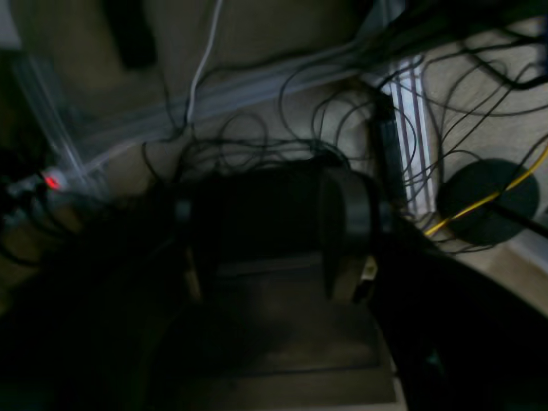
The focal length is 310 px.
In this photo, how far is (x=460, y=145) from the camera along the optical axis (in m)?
0.293

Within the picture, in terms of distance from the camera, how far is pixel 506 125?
28.2 centimetres

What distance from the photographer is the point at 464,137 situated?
0.290 meters

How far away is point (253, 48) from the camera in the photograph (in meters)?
0.285
